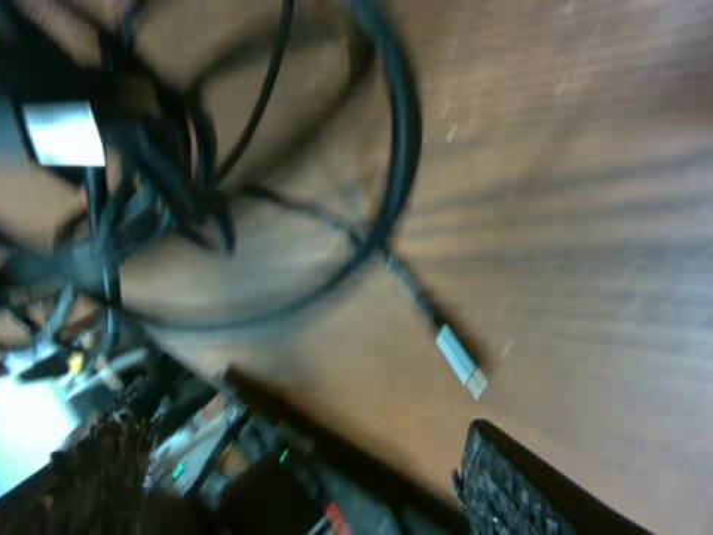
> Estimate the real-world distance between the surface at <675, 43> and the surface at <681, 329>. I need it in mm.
around 72 millimeters
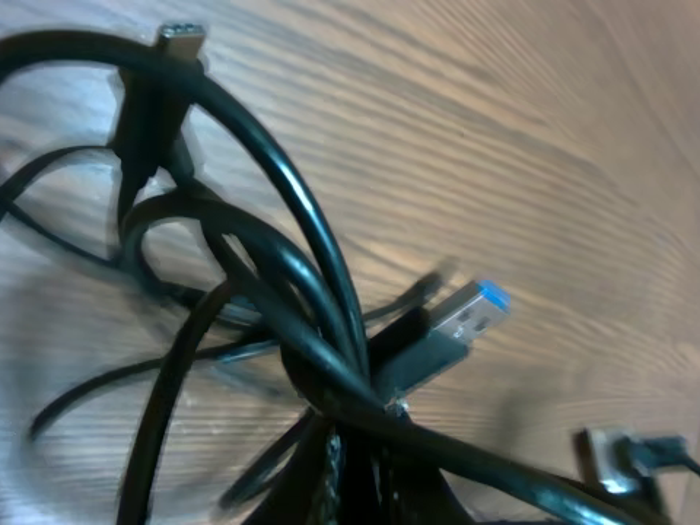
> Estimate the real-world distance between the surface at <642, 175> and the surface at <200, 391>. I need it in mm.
around 449 millimeters
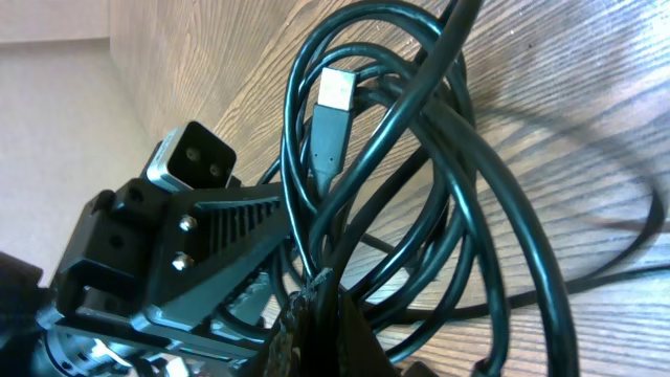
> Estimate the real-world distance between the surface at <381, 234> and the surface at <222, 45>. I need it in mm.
around 292 millimeters
